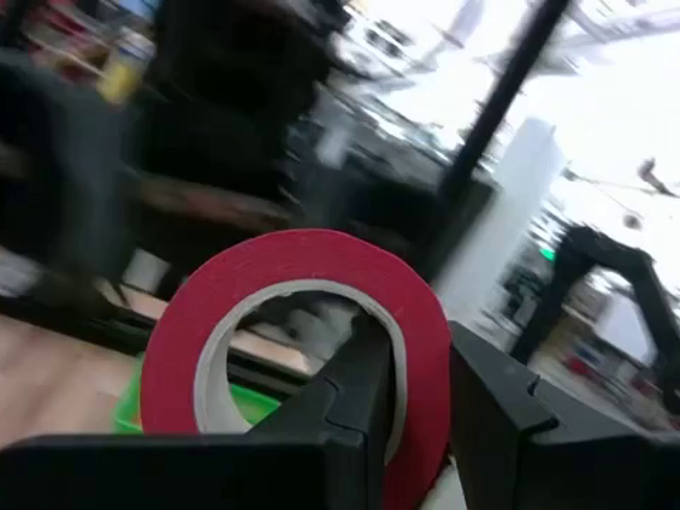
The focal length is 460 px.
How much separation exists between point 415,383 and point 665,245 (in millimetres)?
4757

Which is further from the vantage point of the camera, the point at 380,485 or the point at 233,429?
the point at 233,429

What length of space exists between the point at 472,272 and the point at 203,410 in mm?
4099

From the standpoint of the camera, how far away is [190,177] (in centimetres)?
19.5

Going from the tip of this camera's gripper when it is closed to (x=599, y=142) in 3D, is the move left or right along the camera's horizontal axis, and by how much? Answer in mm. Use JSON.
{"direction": "right", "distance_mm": 2346}

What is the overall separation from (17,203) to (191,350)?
0.105 m

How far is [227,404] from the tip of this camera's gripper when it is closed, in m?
0.048

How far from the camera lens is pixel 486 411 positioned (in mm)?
69

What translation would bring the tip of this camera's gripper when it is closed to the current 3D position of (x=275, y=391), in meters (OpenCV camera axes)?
(-0.102, 0.161, 0.505)

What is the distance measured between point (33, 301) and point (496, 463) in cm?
59.0

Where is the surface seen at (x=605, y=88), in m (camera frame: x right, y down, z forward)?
(2.379, -1.494, 3.931)

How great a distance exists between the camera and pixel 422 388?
0.093 metres

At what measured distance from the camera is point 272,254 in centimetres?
10.4

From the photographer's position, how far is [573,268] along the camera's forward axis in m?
0.686

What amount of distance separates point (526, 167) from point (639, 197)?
44.77 inches

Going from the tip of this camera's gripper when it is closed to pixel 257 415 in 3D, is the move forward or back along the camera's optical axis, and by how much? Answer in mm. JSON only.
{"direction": "forward", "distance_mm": 398}

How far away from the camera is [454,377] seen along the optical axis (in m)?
0.087

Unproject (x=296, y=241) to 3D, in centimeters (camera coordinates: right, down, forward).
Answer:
(-1.0, -0.3, 10.5)

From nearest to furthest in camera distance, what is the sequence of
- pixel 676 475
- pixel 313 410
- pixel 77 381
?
1. pixel 676 475
2. pixel 313 410
3. pixel 77 381

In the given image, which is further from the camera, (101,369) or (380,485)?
(101,369)

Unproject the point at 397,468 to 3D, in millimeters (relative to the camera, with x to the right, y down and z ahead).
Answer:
(12, 43, 91)

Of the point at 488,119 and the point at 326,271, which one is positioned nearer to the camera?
the point at 326,271

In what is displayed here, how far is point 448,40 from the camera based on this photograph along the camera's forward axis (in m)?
3.702

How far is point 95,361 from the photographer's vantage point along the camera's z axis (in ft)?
1.697

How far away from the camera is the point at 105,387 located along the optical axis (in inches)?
19.13

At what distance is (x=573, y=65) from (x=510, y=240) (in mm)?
1707

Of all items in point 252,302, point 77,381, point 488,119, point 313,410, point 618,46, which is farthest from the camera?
point 618,46
